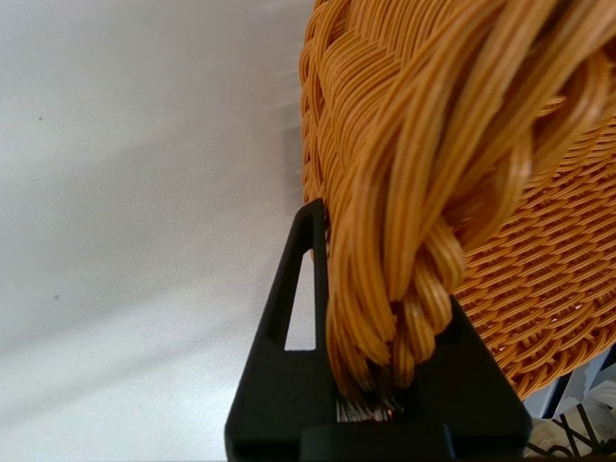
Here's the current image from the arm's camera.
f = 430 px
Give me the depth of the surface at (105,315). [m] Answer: roughly 0.185 meters
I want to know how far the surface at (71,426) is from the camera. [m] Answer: roughly 0.212 meters
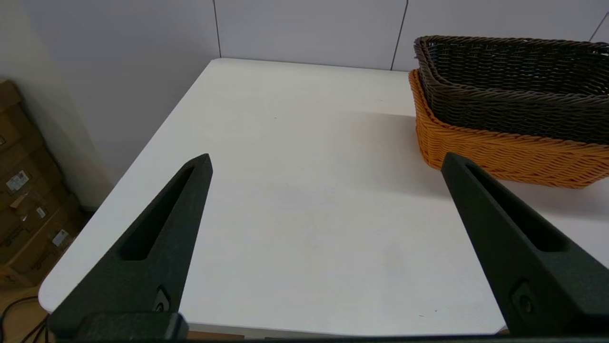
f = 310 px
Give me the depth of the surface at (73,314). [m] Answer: roughly 0.061 meters
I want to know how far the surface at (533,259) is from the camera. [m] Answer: roughly 0.073 meters
